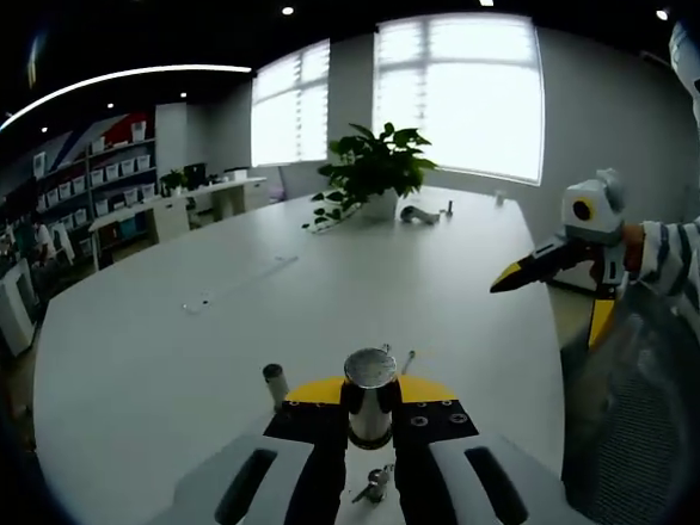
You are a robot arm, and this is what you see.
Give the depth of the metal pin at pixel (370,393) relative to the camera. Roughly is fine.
8 centimetres
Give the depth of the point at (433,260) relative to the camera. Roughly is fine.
58 centimetres
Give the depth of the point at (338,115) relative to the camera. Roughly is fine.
264 centimetres
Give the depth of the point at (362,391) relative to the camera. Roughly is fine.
8 centimetres
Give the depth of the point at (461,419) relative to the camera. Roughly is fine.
7 centimetres
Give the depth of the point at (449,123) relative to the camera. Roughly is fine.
206 centimetres
